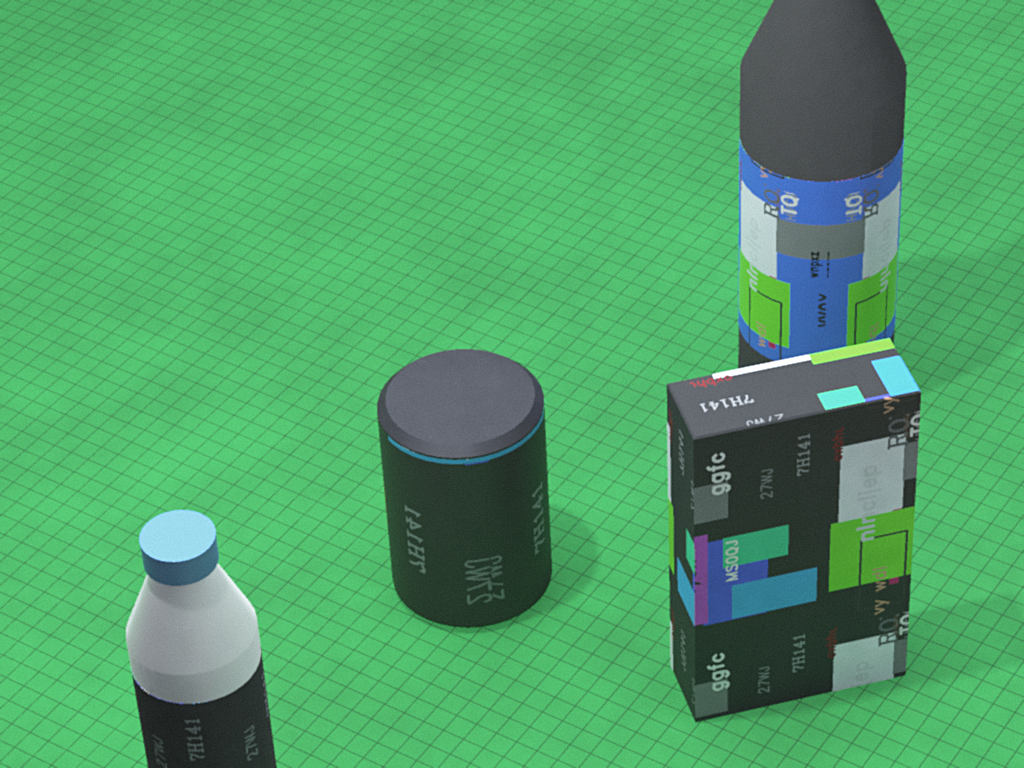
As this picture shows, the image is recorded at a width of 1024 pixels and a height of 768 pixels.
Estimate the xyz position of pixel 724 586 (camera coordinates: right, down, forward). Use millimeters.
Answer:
(90, 86, 1295)

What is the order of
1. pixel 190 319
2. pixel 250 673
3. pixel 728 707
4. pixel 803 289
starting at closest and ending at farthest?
pixel 250 673, pixel 728 707, pixel 803 289, pixel 190 319

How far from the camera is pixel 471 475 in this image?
1.331m

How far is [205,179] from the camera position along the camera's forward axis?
1.674 metres

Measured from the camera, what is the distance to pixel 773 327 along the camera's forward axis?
1.458 m

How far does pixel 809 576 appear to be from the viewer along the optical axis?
4.281ft

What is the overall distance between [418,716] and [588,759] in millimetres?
80

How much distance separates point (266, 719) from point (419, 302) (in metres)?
0.369

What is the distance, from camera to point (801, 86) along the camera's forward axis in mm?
1370

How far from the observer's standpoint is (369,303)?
1583 mm

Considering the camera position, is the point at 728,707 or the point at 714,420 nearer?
the point at 714,420

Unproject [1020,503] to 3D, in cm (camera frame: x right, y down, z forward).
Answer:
(23.9, 5.6, 144.4)

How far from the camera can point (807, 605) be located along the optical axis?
4.316ft

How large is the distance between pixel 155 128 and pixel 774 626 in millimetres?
561

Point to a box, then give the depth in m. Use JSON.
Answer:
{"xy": [791, 527], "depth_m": 1.284}

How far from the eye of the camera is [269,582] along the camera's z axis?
4.673 feet

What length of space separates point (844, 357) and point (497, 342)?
0.316 metres

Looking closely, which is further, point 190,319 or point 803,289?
point 190,319
